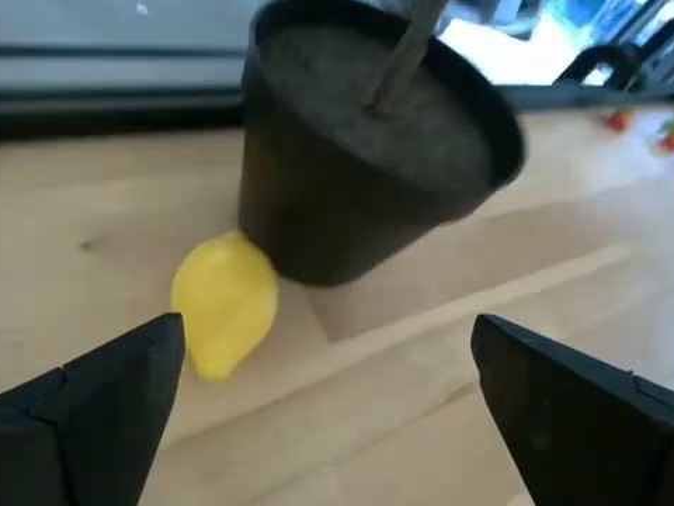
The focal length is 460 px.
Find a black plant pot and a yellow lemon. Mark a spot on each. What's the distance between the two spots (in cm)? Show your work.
Black plant pot: at (374, 142), depth ≈ 18.7 cm
Yellow lemon: at (223, 301), depth ≈ 18.9 cm
Offset in the image plane ≈ 9.0 cm
Depth offset = 18.9 − 18.7 = 0.2 cm
Distance = √(offset in the image plane² + depth offset²) = √(9.0² + 0.2²) = 9.0 cm
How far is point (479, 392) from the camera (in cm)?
24.0
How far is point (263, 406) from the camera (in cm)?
20.0
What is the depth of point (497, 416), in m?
0.10
